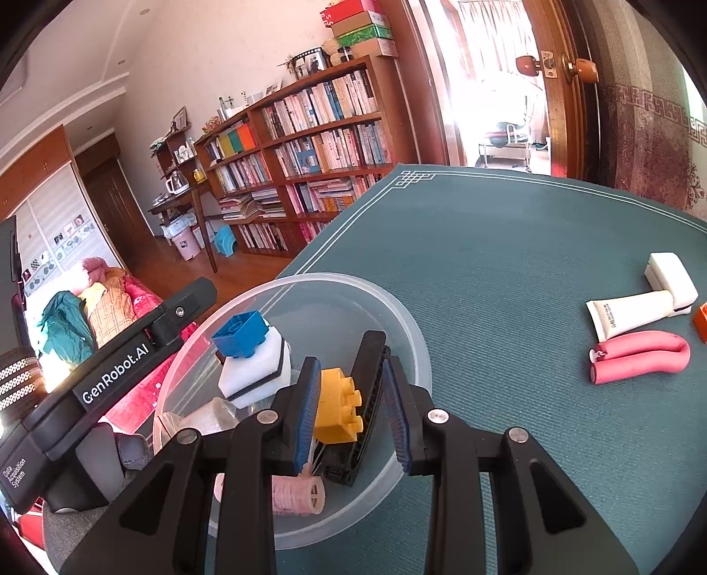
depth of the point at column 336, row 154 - 4 feet.
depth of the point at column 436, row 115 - 3 feet.
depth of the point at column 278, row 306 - 1 foot.
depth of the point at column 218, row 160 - 6 feet.
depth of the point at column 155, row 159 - 8 feet.
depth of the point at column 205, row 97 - 5 feet.
